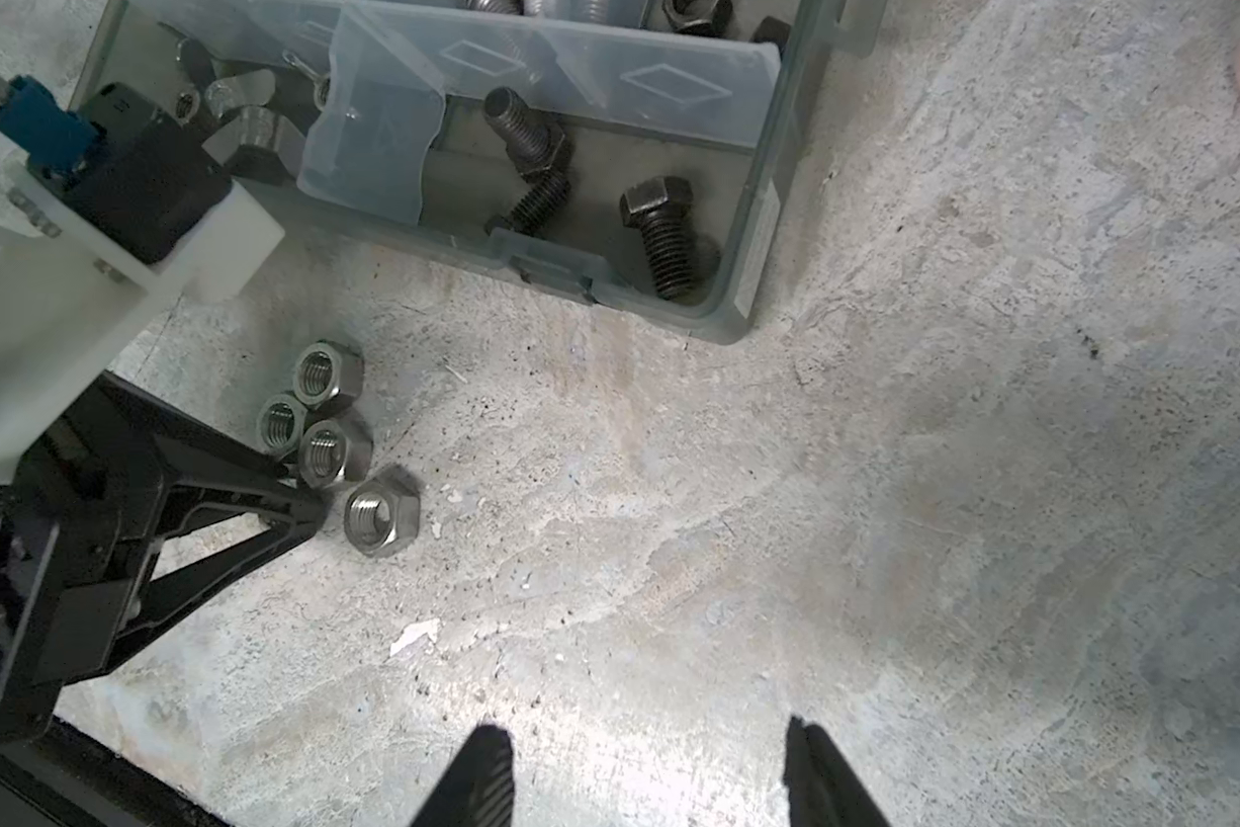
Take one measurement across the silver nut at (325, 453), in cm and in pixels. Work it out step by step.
Physical size ≈ 2.9 cm
Edge pixels: (298, 459), (371, 444)
Size in the image = √((371 - 298)² + (459 - 444)²) = 75 px
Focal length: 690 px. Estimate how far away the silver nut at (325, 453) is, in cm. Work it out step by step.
Depth = focal length · physical size / size in the image = 690 · 2.9 / 75 = 26.7 cm
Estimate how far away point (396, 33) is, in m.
0.229
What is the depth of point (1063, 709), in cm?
17.5
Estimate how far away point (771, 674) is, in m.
0.200
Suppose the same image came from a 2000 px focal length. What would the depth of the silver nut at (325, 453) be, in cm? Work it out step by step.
Depth = focal length · physical size / size in the image = 2000 · 2.9 / 75 = 77.3 cm
